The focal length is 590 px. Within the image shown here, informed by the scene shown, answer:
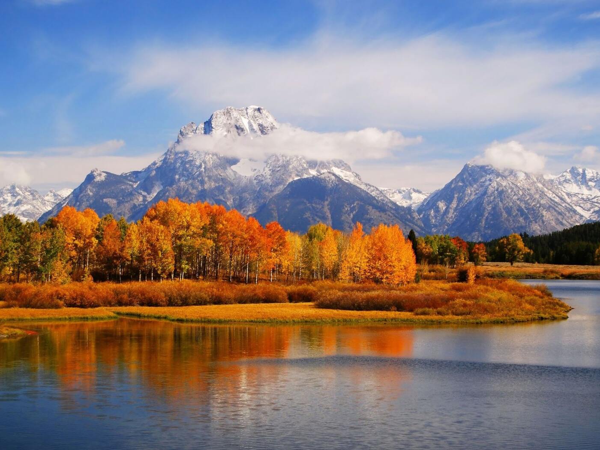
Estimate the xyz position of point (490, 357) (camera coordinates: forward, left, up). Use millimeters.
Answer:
(43602, -14147, -9843)

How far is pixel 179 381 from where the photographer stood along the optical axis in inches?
1332

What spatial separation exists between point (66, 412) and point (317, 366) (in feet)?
56.0

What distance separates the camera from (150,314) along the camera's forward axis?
2788 inches

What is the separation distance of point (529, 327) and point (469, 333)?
930 cm

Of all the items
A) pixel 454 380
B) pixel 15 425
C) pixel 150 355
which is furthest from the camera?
pixel 150 355

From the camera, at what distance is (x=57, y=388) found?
31809mm

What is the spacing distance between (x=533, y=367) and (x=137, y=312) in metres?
48.4

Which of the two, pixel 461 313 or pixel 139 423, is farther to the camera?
pixel 461 313

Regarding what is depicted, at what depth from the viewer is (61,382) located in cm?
3336

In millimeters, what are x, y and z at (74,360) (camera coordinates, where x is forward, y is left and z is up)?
(40562, 15389, -9235)

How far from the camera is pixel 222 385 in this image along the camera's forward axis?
108ft

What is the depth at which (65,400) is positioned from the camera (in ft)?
95.8

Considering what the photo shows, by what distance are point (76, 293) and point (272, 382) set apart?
2028 inches

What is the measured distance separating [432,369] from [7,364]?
27.7m

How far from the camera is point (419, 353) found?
148 feet

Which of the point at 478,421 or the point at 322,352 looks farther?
the point at 322,352

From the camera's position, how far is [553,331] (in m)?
59.6

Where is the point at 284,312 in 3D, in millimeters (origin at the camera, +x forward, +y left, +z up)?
(71987, 1841, -10649)

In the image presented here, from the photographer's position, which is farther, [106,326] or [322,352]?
[106,326]

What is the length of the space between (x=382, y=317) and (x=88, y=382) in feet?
137

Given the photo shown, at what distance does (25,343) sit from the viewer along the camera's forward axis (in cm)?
4776

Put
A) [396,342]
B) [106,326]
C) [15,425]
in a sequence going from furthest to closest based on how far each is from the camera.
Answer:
1. [106,326]
2. [396,342]
3. [15,425]
